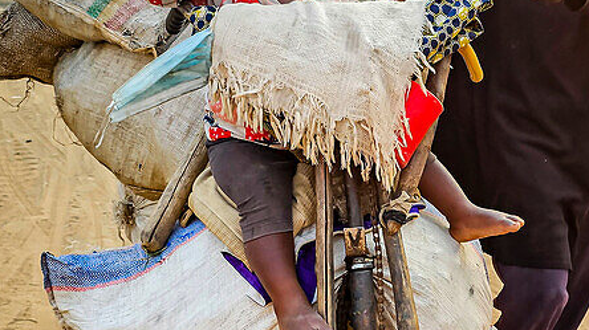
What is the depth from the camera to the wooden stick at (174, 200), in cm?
207.4
